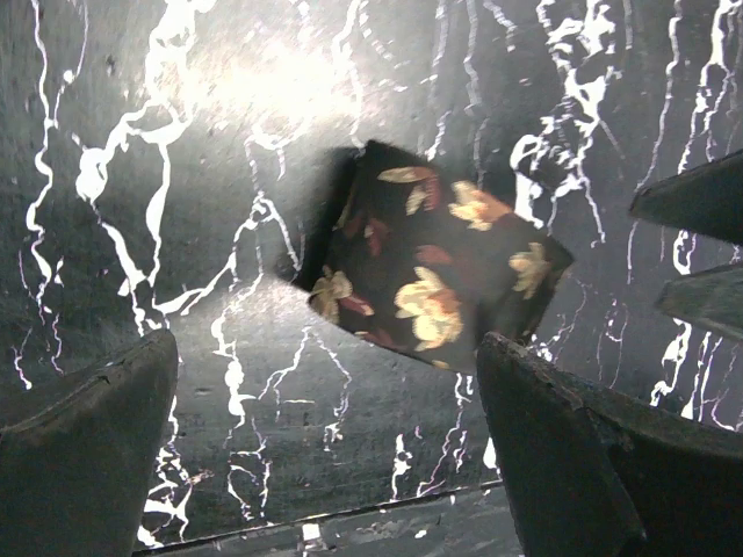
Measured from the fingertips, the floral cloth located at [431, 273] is 6cm away.
